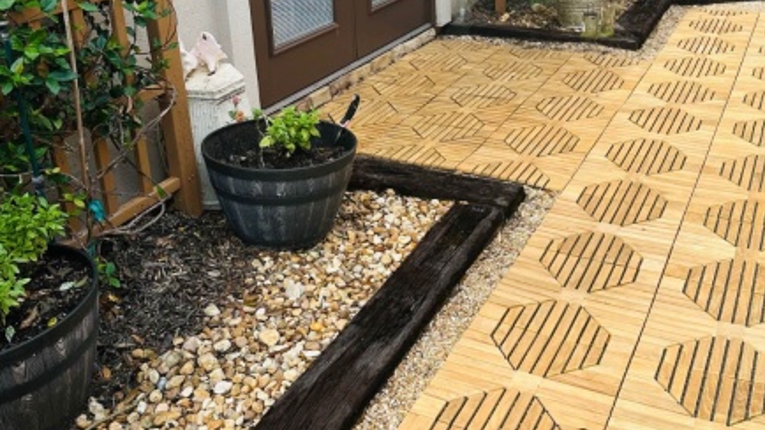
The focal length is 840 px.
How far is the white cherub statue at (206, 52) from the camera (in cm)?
303.1
